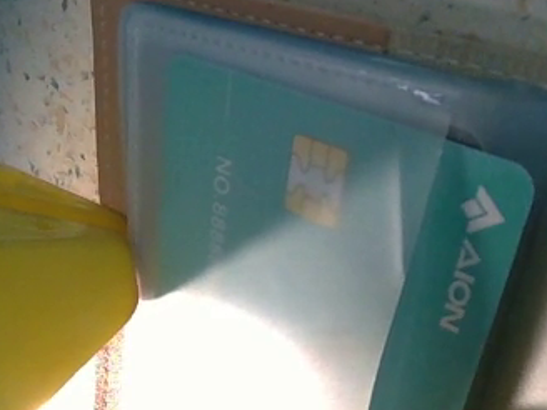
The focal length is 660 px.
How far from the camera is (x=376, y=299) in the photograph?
0.08 metres

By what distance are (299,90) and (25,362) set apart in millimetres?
56

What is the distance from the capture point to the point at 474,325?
76 millimetres

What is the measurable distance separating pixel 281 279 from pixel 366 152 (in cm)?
2.4

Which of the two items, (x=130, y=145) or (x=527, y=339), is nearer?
(x=527, y=339)

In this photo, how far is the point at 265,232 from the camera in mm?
93

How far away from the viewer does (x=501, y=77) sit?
8.0cm

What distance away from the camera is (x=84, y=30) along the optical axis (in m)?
0.13

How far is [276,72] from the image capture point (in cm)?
8.5

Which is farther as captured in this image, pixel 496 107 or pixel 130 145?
pixel 130 145

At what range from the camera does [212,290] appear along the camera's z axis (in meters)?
0.10

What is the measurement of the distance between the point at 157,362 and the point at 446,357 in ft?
0.20

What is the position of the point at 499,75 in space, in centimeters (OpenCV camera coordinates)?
(2.8, -1.6, 8.0)

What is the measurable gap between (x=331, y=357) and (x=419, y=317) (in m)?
0.02

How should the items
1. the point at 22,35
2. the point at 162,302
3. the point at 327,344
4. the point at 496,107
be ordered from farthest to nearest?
the point at 22,35 > the point at 162,302 > the point at 327,344 > the point at 496,107

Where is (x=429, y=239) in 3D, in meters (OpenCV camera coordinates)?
(0.018, 0.004, 0.076)

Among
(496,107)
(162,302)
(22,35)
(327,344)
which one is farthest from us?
(22,35)

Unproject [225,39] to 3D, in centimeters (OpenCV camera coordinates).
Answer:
(-0.6, -2.2, 9.0)

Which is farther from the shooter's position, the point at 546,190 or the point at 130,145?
the point at 130,145

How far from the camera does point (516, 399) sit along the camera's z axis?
0.08 meters

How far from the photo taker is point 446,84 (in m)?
0.07
